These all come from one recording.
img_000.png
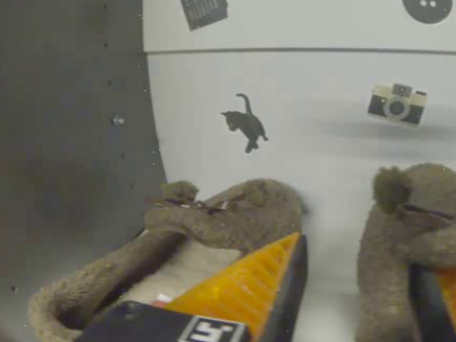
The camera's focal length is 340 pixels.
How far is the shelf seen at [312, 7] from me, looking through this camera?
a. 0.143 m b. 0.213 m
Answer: b. 0.213 m
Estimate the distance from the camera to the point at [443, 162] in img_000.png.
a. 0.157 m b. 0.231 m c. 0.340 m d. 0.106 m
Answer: b. 0.231 m
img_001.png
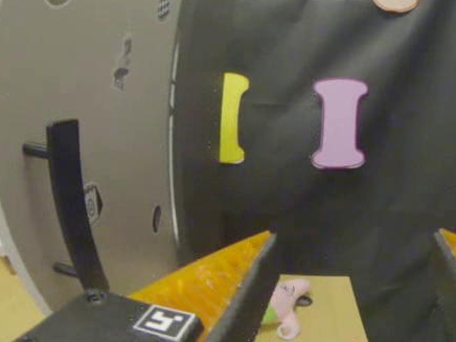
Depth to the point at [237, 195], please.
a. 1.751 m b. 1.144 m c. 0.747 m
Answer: b. 1.144 m
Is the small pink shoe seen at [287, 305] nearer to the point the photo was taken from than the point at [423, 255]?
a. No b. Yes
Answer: b. Yes
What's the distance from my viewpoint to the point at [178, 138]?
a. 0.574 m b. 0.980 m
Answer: a. 0.574 m
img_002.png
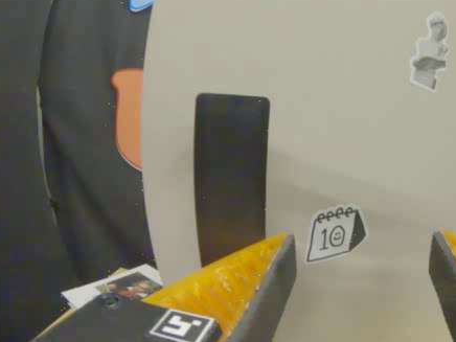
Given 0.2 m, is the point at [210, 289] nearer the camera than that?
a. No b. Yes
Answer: b. Yes
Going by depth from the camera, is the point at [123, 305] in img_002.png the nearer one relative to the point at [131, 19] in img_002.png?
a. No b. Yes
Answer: b. Yes
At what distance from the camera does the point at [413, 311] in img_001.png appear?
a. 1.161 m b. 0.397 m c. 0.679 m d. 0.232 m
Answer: a. 1.161 m
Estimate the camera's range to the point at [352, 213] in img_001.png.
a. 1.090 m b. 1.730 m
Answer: a. 1.090 m
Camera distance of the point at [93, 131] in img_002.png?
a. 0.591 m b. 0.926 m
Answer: b. 0.926 m
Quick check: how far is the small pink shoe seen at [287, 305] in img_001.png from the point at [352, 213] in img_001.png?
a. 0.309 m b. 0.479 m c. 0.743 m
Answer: b. 0.479 m
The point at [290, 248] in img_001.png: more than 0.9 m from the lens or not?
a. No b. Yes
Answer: b. Yes
